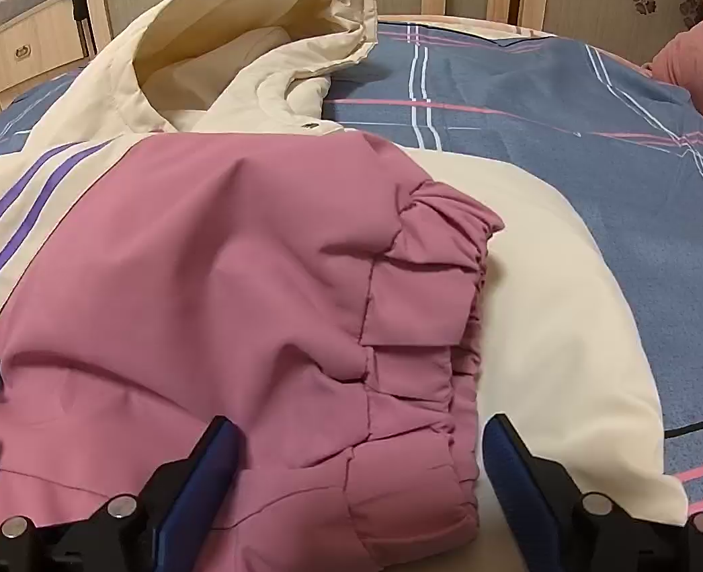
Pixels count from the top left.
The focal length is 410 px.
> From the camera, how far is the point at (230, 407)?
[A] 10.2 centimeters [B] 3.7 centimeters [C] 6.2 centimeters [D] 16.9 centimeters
A
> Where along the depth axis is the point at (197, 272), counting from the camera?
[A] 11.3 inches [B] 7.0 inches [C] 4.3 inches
C
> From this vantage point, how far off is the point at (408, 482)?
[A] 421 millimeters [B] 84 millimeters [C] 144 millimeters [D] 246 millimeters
B
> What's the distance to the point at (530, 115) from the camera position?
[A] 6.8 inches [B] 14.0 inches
B
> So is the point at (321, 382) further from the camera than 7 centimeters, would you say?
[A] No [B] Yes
B
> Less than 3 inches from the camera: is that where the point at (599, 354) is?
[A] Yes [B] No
B
